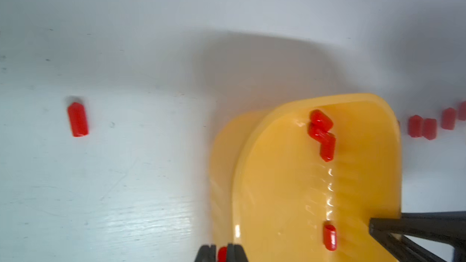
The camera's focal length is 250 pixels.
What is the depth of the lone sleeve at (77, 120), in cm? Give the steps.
Real size: about 2.4 cm
Edges: (74, 102), (81, 136)
Apparent size = sqrt((81 - 74)^2 + (136 - 102)^2) = 35 px
Distance from the camera = focal length * real size / apparent size = 250 * 2.4 / 35 = 17.1 cm
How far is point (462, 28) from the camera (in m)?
0.303
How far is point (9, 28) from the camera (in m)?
0.175
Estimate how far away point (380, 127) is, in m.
0.213
